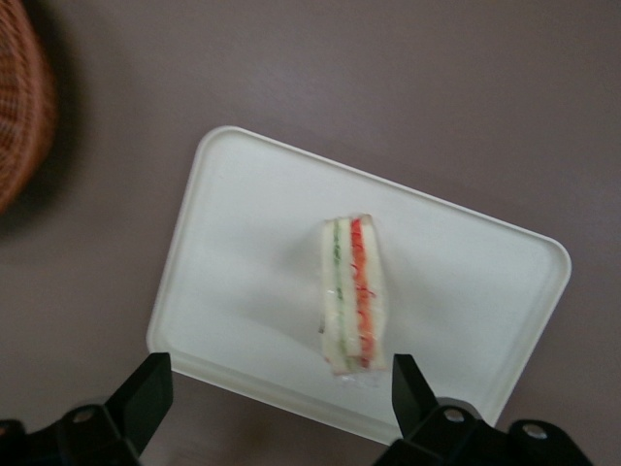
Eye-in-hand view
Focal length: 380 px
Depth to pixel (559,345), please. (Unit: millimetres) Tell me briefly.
Estimated at 379 mm.
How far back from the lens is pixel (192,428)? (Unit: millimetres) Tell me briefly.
426 mm or so.
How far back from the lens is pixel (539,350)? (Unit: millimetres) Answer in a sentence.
Its depth is about 382 mm.
